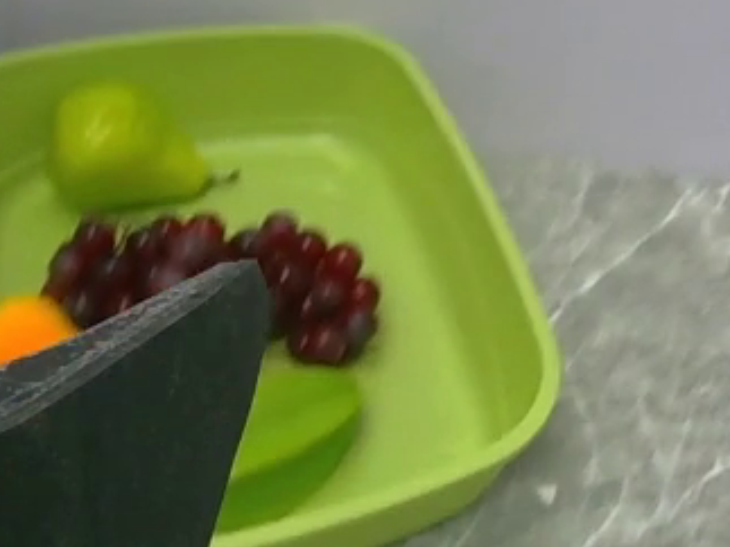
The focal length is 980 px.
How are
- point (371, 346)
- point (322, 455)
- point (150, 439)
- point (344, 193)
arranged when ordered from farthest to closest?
point (344, 193)
point (371, 346)
point (322, 455)
point (150, 439)

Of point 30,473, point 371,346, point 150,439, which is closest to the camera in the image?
point 30,473

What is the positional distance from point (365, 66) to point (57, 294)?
236mm

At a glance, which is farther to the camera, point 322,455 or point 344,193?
point 344,193

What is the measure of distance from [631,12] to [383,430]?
0.304 metres

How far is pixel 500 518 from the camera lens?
0.492 m

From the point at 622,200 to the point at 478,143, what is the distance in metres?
0.112

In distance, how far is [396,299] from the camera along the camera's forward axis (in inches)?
23.09

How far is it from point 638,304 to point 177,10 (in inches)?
14.06

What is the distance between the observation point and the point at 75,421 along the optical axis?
105 millimetres

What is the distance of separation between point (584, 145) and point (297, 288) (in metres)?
0.256

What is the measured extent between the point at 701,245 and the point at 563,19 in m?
0.176

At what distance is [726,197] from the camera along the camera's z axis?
0.657m

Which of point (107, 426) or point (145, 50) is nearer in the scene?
point (107, 426)

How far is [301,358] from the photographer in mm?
536

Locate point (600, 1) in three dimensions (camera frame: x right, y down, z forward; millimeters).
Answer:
(150, -174, 599)

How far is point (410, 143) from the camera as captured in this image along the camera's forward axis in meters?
0.626

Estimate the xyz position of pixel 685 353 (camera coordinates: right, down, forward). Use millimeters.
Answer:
(190, 49, 560)

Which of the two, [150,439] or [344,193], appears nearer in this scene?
[150,439]

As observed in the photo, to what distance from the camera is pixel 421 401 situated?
1.761 ft

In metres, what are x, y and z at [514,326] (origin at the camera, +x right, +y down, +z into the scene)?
(0.077, 0.027, 0.496)

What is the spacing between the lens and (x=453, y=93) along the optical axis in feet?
2.200

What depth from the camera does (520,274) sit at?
0.494 metres
